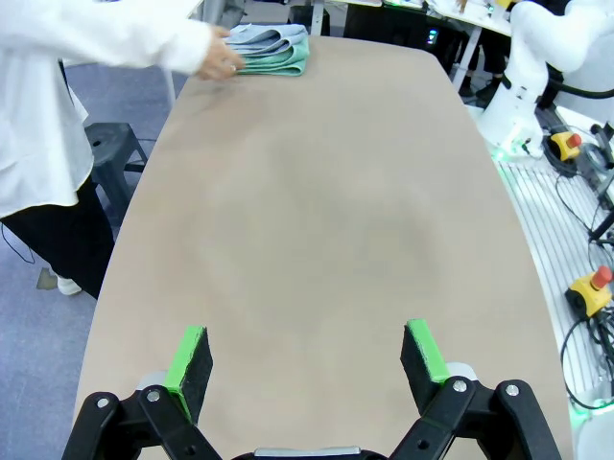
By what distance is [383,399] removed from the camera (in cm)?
33.4

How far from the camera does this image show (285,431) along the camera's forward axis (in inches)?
12.16

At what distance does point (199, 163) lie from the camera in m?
0.51

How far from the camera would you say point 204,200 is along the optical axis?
0.47m

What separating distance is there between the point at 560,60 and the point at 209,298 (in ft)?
2.80

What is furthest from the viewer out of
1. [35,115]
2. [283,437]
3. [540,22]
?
[540,22]

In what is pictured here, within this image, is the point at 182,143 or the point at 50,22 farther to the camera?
the point at 182,143

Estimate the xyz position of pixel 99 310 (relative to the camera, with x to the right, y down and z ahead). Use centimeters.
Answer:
(-24.8, 8.8, 36.1)

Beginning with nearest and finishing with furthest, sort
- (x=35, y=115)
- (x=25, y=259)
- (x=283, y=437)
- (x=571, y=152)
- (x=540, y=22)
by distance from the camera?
(x=283, y=437), (x=35, y=115), (x=540, y=22), (x=571, y=152), (x=25, y=259)

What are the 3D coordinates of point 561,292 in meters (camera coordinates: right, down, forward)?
(0.538, 0.118, 0.587)

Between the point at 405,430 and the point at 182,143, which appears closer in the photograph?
the point at 405,430

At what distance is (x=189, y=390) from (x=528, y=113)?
936 mm

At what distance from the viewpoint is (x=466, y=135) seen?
611 millimetres

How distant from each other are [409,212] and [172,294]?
336 millimetres

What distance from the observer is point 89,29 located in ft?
1.19

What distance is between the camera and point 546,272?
2.008 ft

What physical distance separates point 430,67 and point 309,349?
2.464 ft

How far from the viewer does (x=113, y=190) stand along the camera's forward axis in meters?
1.22

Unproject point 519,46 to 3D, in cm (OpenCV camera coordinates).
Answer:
(50.6, -45.0, 62.6)

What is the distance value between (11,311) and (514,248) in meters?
1.84

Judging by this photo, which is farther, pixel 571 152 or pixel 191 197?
pixel 571 152

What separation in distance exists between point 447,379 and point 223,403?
28.5cm

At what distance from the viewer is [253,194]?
48.1 cm
